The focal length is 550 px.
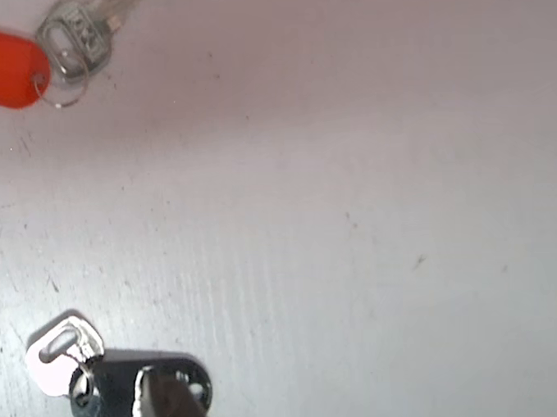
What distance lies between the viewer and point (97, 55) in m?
0.171

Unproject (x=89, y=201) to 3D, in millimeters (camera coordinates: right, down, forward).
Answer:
(-61, 0, 181)

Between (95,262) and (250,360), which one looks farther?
(250,360)

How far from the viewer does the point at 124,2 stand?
17.2 centimetres

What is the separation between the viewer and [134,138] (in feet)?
0.600

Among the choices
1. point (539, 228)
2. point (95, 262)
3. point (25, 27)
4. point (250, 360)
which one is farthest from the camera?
point (539, 228)

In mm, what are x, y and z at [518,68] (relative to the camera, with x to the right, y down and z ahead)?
(78, -48, 230)

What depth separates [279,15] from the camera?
0.634 feet

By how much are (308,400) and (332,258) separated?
48mm

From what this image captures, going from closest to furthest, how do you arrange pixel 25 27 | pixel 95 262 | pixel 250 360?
1. pixel 25 27
2. pixel 95 262
3. pixel 250 360

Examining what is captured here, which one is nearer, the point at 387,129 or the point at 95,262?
the point at 95,262

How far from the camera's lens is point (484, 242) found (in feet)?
0.786

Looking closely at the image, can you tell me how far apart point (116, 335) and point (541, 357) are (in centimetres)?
15.3

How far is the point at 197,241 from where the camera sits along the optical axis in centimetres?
19.9

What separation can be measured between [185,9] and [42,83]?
5.4 centimetres

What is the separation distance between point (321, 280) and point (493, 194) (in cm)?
6.6

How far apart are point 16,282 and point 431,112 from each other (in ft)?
0.502

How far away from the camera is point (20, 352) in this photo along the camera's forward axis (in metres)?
0.183

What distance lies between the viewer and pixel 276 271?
0.697 feet

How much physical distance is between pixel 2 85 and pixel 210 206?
0.081 meters

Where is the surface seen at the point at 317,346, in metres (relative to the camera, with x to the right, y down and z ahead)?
(0.010, 0.044, 0.224)

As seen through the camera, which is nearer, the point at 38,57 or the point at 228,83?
the point at 38,57

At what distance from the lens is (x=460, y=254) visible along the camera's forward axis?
237mm
